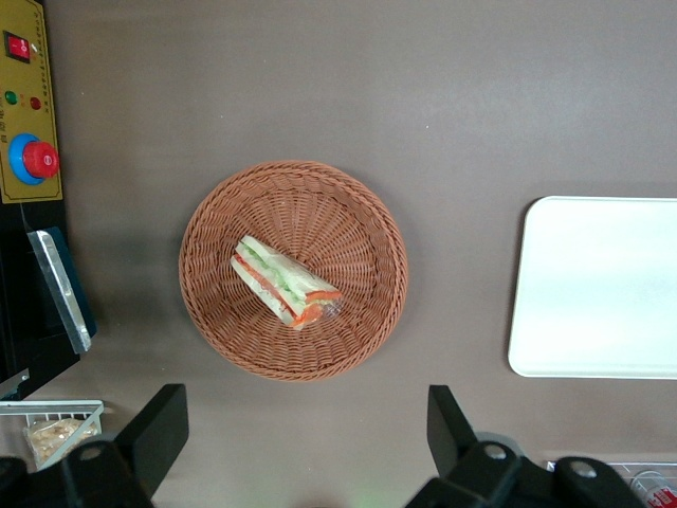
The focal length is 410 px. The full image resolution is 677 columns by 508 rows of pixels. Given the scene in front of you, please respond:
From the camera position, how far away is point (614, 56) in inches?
20.07

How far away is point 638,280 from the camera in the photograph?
57.5 centimetres

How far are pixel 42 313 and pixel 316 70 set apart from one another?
1.507 ft

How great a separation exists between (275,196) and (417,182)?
0.621 feet

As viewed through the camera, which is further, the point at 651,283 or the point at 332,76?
the point at 651,283

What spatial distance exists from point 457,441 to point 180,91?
545mm

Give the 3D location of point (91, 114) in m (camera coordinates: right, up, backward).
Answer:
(-0.326, 0.189, -0.532)

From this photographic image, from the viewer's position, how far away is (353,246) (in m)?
0.555

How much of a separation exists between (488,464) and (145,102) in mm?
576

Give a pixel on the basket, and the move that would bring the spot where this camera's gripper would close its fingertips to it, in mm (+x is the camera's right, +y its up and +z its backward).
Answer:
(217, 228), offset (-151, 94, -376)

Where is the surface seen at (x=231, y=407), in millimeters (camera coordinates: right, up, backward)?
(-171, -230, -633)

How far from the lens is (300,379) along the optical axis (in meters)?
0.560

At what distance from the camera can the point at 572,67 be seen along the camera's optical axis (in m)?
0.513

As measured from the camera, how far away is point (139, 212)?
1.842 ft

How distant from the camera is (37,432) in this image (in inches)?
24.07

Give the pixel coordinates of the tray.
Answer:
(597, 286)

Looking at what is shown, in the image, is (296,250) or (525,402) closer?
(296,250)

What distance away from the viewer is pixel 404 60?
1.684 ft

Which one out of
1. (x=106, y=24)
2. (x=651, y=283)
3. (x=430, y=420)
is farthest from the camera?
(x=651, y=283)
